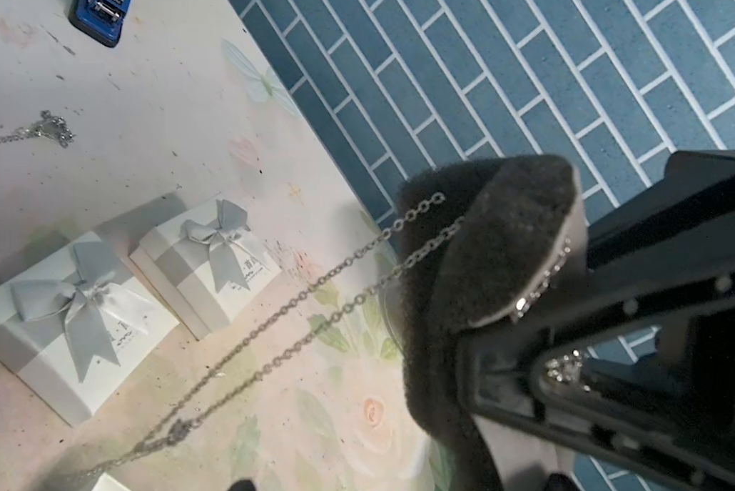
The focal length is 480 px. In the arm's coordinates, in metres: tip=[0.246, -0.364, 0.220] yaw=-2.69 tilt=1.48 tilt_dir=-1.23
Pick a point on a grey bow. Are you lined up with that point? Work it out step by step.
Grey bow: pixel (41, 299)
Where the gripper would land if lowered vertically: (400, 482)
Error right in the image ~ -0.060 m
Error up in the image ~ 0.121 m
Image right, in the arm's axes = (cos(yaw), sin(yaw)) = (cos(-2.69), sin(-2.69)) = (-0.900, -0.436)
Image up, in the arm's axes = (-sin(yaw), cos(yaw)) = (0.436, -0.900)
Move = error right * image right + error up * image up = -0.060 * (-0.900, -0.436) + 0.121 * (0.436, -0.900) = (0.107, -0.083) m
Target = tip + move = (0.246, -0.364) + (0.107, -0.083) = (0.353, -0.447) m
Distance to move = sqrt(0.107**2 + (-0.083)**2) = 0.135 m
Lined up (within 0.02 m)? 0.135 >= 0.02, so no
